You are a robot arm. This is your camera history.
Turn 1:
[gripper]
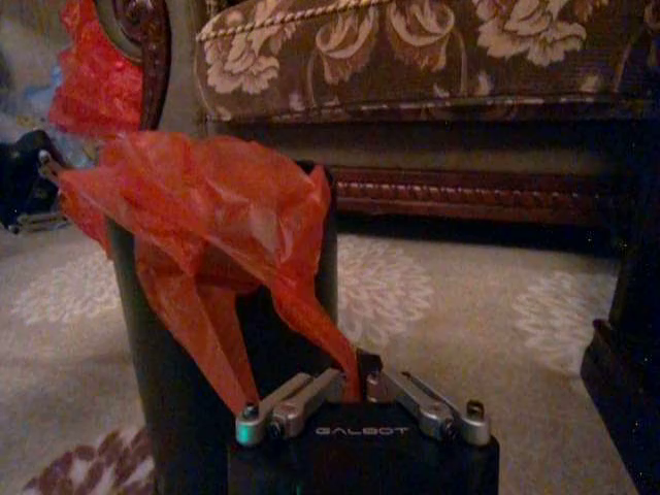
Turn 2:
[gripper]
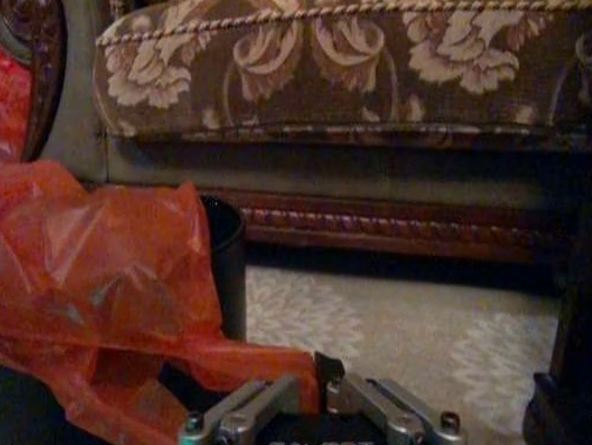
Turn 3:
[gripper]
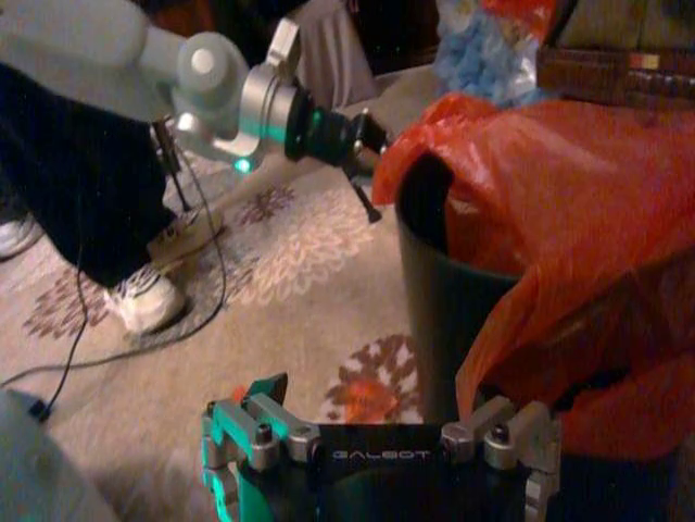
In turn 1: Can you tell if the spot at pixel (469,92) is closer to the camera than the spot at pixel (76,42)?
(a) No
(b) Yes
b
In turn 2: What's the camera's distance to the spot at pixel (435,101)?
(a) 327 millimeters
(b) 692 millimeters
b
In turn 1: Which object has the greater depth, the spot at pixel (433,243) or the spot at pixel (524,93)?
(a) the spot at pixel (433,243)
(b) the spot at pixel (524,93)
a
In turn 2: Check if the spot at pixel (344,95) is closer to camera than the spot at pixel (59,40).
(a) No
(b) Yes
b
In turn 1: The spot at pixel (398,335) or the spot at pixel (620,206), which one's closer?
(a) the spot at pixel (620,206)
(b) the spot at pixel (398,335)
b
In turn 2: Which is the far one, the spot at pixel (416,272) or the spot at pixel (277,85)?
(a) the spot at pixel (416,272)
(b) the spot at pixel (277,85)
a
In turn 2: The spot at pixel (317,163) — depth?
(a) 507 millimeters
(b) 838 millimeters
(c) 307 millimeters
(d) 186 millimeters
b
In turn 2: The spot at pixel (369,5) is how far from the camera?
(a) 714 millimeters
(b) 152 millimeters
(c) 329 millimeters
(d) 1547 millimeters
a
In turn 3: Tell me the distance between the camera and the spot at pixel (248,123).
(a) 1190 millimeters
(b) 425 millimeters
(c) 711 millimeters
b
